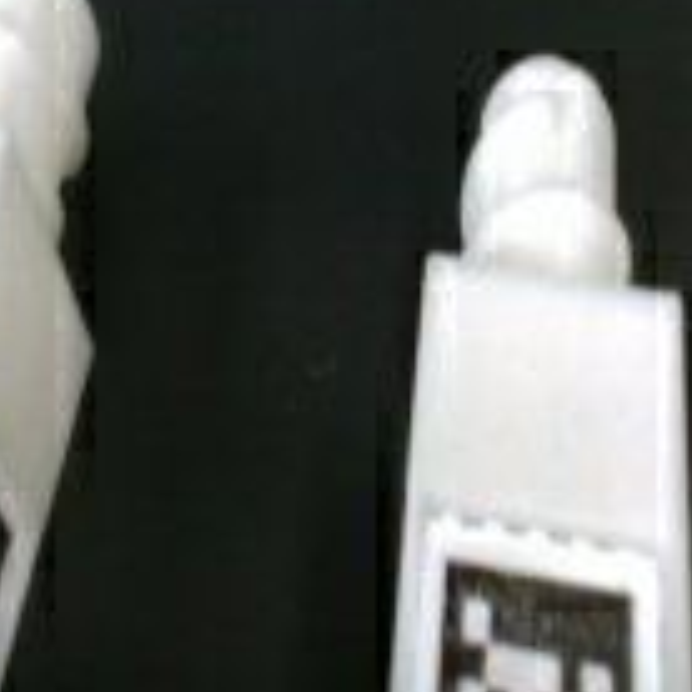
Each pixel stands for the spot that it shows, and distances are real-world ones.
Let me check the distance from pixel (77,248) to pixel (7,313). Reply in plain English. -> Pixel (77,248) and pixel (7,313) sit about 1.3 inches from each other.
Tell me how far it is between pixel (363,654) and pixel (97,619). Reply in plain English. -> Pixel (97,619) lies at a distance from pixel (363,654) of about 1.5 inches.
Which one is more in the foreground, pixel (7,313) or pixel (258,193)? Reply in plain English. -> Between pixel (7,313) and pixel (258,193), the one more in the foreground is pixel (7,313).
Tell me the distance from the camera to pixel (97,619). Reply in plain English. -> Pixel (97,619) sits 4.6 inches from the camera.
Which has more distance from the camera: pixel (363,654) or pixel (77,248)? Reply in plain English. -> Between pixel (77,248) and pixel (363,654), the greater distance from the camera belongs to pixel (77,248).
What's the distance to pixel (624,57) from the camera position? Reply in plain English. -> In this image, the depth of pixel (624,57) is roughly 5.5 inches.
